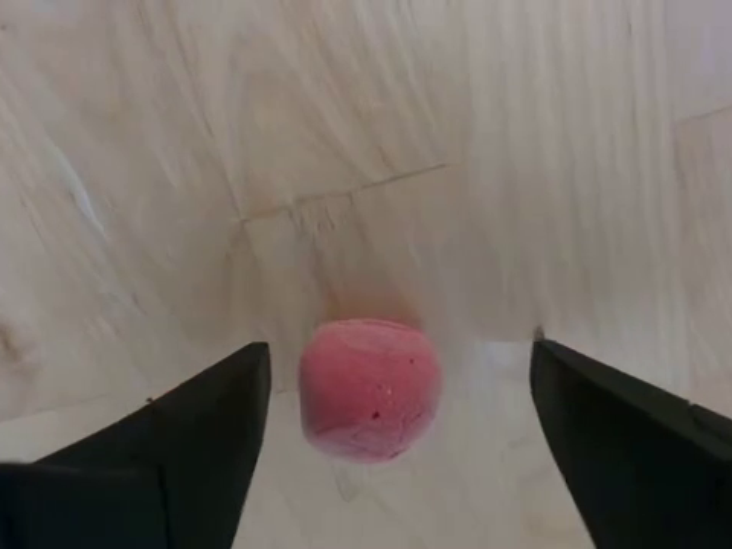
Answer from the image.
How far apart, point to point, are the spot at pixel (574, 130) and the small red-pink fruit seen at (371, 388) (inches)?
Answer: roughly 2.7 in
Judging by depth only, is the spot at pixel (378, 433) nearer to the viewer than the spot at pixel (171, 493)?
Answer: no
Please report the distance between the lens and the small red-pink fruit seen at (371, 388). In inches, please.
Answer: 3.8 in.
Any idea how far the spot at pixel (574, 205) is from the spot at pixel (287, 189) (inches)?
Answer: roughly 2.5 in
